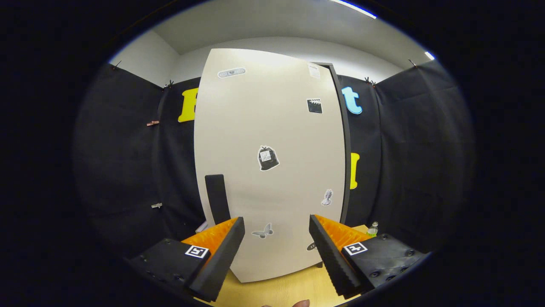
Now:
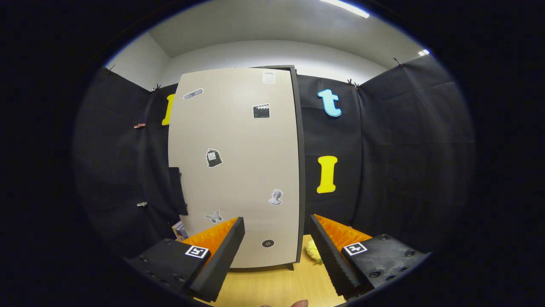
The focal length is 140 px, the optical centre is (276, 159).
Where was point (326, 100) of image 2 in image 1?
[348, 97]
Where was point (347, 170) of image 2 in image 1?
[367, 167]
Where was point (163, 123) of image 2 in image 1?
[180, 119]
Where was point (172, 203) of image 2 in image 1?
[191, 203]
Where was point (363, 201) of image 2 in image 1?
[381, 197]
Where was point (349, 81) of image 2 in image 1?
[366, 79]
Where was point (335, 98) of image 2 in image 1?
[356, 95]
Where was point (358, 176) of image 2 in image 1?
[377, 173]
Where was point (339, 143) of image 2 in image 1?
[361, 141]
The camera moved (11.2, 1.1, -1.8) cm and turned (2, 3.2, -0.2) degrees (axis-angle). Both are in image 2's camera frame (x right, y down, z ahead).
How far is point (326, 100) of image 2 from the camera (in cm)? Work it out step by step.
Same point in image 1: (348, 97)
Lens distortion: too large to triangulate
Estimated depth ≈ 92.9 cm
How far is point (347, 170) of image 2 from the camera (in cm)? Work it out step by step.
Same point in image 1: (367, 167)
Lens distortion: too large to triangulate
Estimated depth ≈ 94.2 cm
